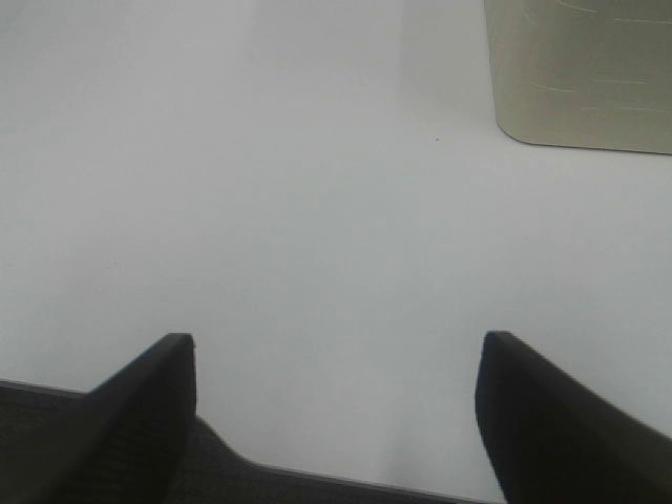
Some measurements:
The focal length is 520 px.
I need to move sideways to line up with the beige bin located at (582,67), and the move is 182 mm right.
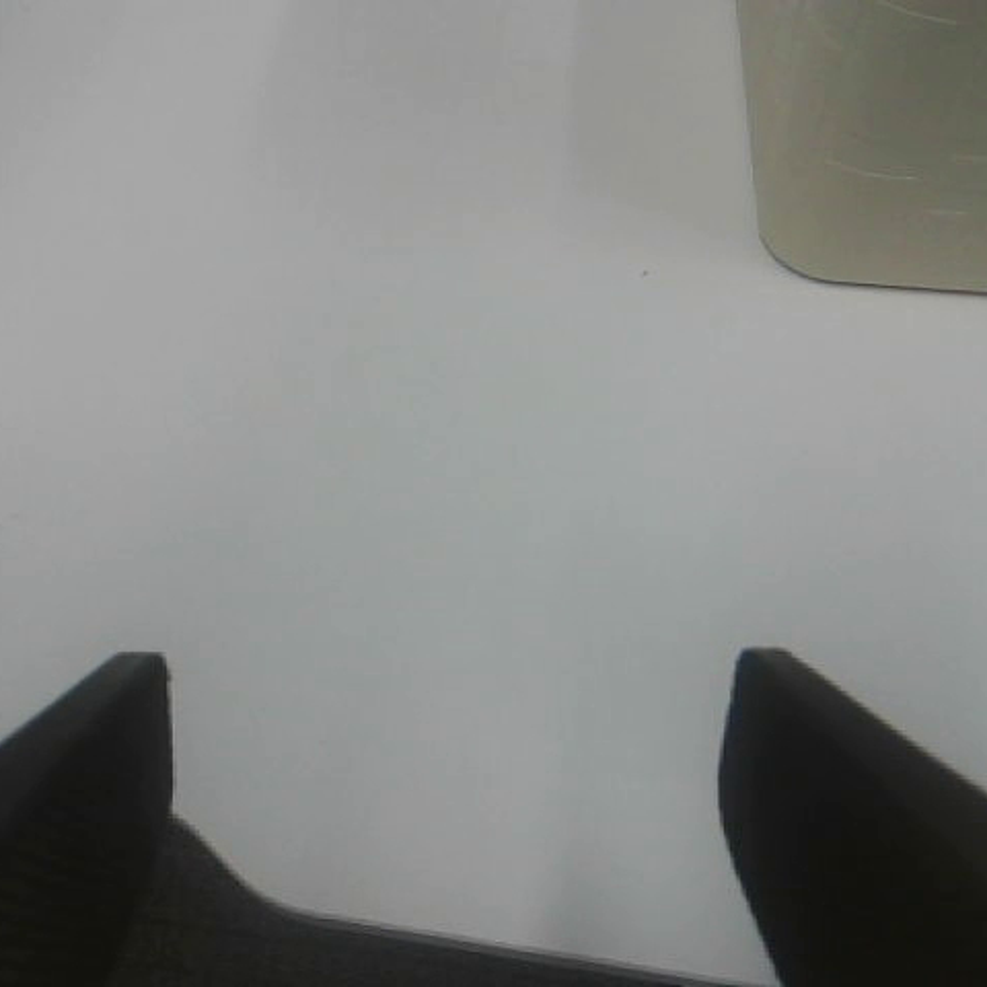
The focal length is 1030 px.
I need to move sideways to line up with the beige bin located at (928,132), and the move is 182 mm right.
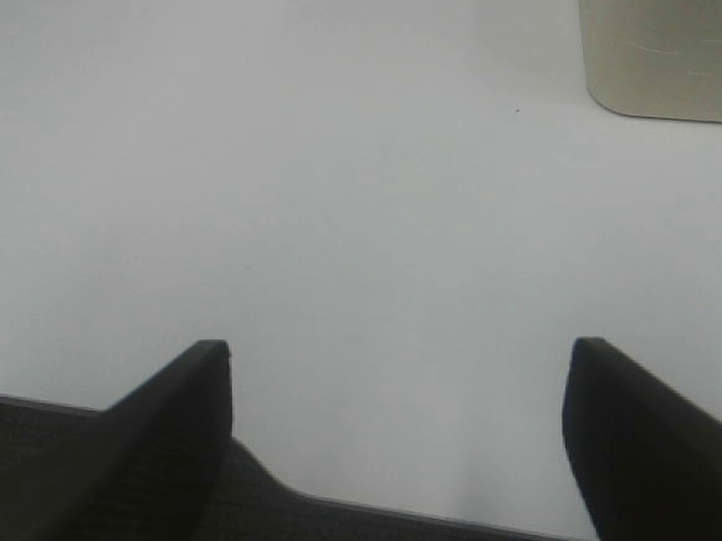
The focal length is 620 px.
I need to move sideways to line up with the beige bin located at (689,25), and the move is 182 mm right.
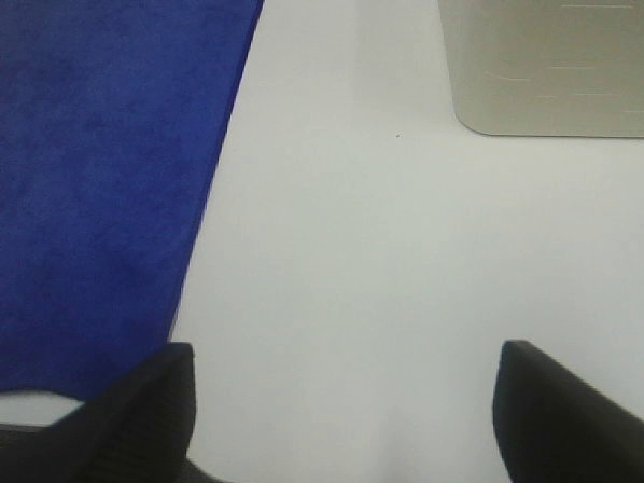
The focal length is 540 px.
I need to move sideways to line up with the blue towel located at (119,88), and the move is 188 mm left.
